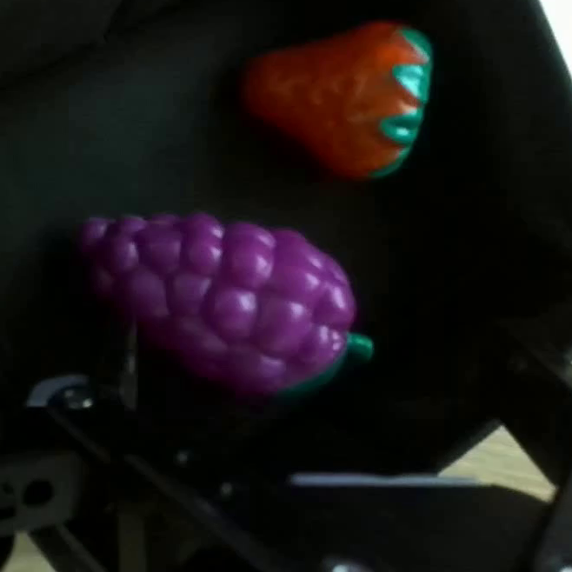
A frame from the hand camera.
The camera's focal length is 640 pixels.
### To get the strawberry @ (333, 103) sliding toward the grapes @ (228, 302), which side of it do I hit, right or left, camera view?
Right.

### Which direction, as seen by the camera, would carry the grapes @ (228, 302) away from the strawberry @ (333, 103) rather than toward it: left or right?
Left.

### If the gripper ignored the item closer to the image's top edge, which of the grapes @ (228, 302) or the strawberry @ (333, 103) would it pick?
The grapes.

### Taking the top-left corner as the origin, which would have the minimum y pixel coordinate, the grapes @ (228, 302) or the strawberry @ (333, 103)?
The strawberry.

